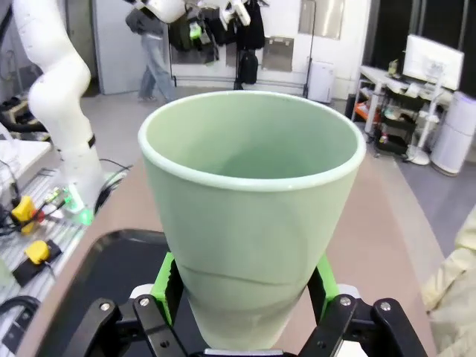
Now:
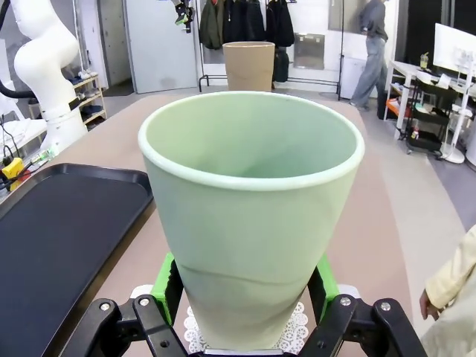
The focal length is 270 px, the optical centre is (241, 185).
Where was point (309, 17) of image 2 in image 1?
[279, 21]
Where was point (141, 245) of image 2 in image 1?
hidden
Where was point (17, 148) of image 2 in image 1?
[16, 179]
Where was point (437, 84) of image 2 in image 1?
[406, 92]
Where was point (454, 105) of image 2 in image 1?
[421, 112]
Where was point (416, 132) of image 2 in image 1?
[384, 137]
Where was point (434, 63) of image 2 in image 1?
[404, 73]
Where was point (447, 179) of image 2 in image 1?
[414, 181]
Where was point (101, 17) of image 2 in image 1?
[68, 15]
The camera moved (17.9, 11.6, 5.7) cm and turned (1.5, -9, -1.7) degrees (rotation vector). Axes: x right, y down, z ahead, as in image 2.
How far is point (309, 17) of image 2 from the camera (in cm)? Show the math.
Match in image 1: (279, 21)
Lens distortion: too large to triangulate
Depth ≈ 306.4 cm
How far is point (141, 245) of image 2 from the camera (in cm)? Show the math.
Match in image 1: hidden, so can't triangulate
Depth ≈ 26.8 cm
